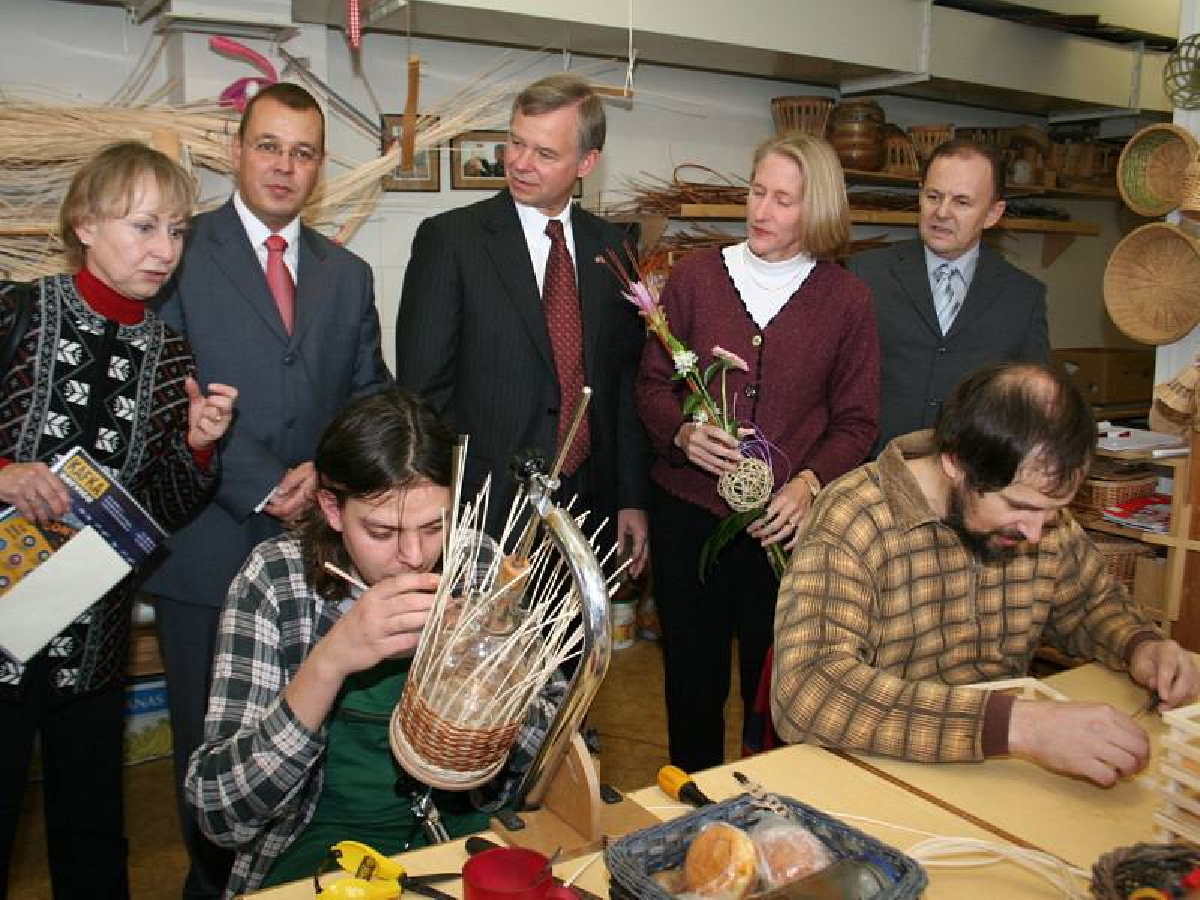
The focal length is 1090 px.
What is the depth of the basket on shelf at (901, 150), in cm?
502.3
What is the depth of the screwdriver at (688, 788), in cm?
147.3
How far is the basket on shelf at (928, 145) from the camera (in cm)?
512.9
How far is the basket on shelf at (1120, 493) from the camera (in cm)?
362.3
